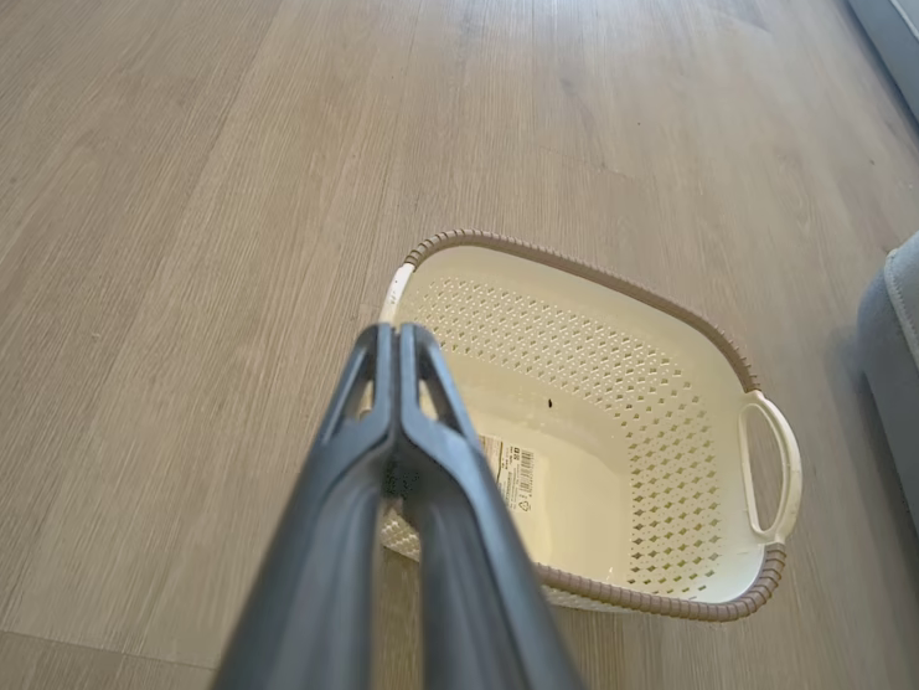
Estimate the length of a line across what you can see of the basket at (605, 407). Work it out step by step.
Real size ~ 28.5 cm
Endpoints: (504, 238), (732, 618)
Apparent size = sqrt((732 - 504)**2 + (618 - 238)**2) = 443 px
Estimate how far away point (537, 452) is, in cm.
54.0
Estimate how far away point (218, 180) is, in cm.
62.9
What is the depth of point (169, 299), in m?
0.540
